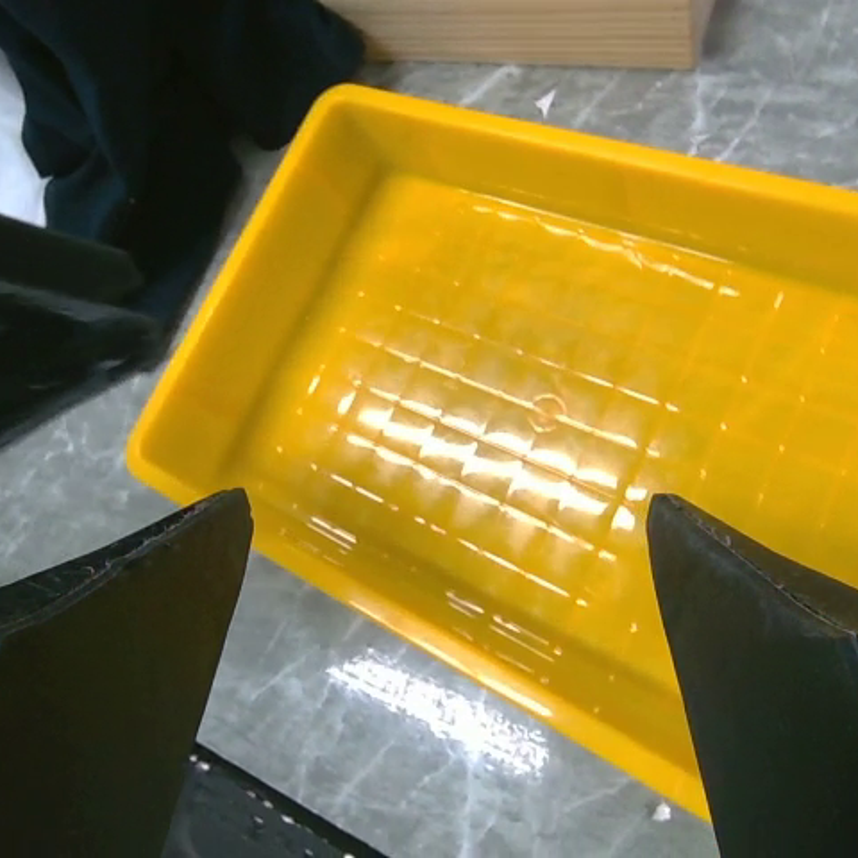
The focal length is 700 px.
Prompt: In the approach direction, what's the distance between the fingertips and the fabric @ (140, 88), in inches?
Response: 12.8 inches.

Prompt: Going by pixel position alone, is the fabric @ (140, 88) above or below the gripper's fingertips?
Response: Above.

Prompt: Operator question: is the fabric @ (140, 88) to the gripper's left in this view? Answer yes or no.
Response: Yes.

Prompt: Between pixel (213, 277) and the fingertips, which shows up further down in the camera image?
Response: The fingertips.

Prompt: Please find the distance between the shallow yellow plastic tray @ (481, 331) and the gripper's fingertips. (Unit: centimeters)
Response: 25.1 centimeters.

